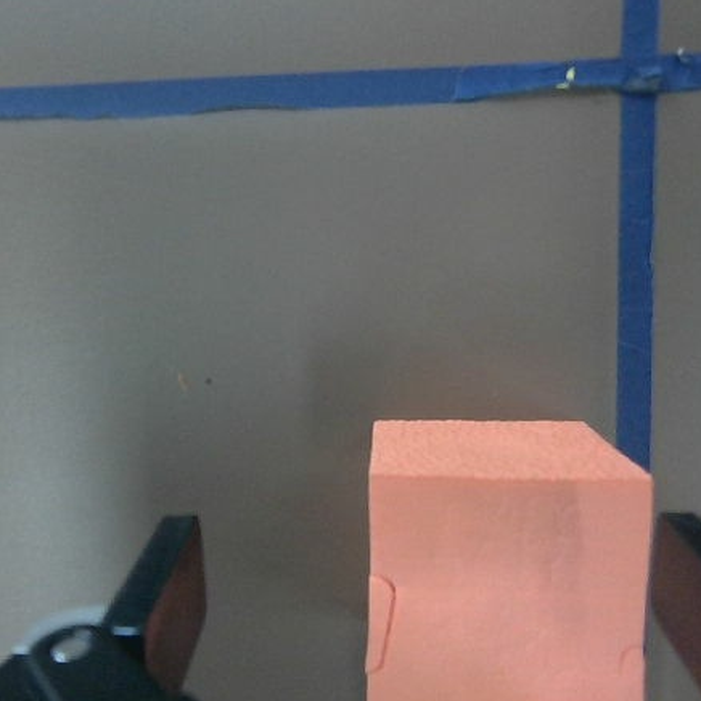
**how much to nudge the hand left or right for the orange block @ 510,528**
Right by 1.8 centimeters

